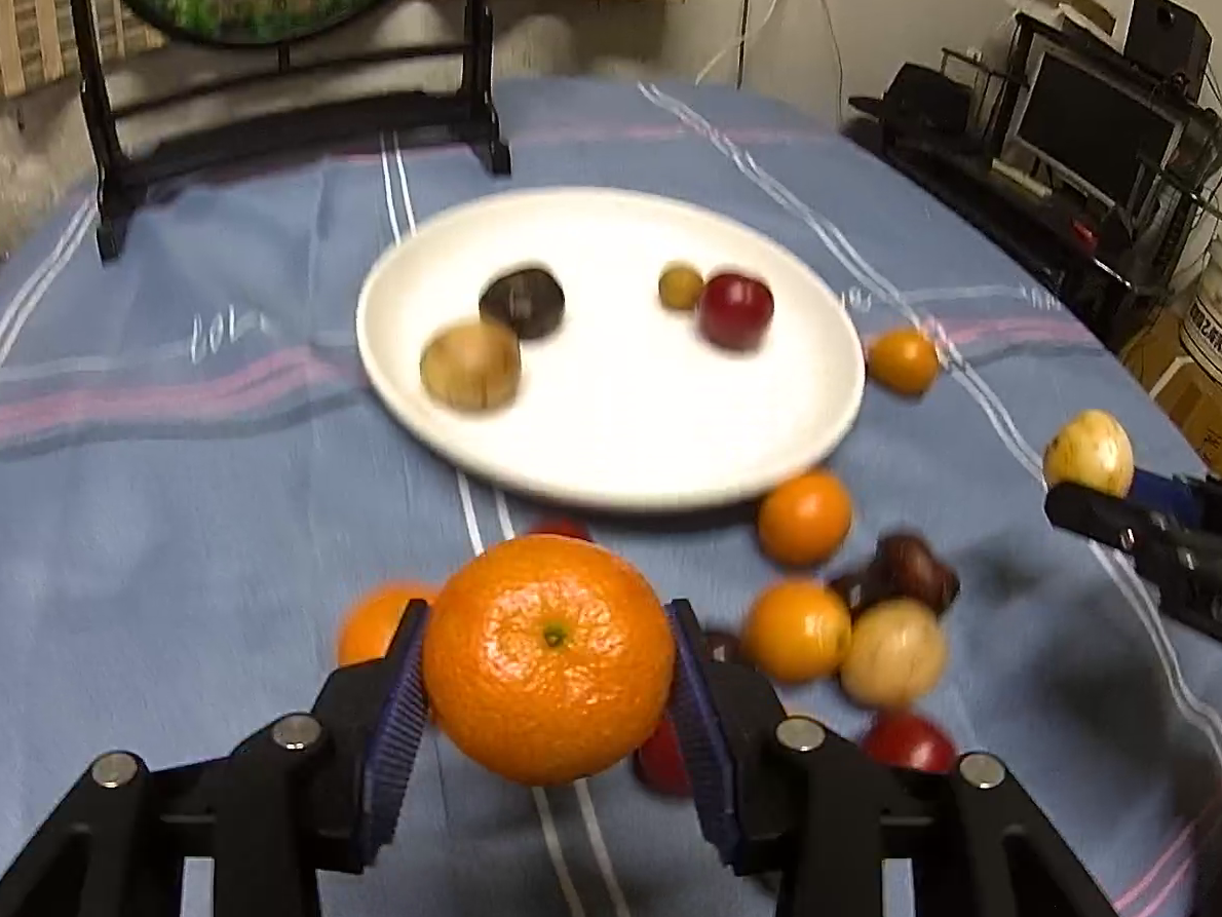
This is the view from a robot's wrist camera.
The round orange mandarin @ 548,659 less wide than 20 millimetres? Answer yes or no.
No
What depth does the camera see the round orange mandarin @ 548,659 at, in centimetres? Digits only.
9.3
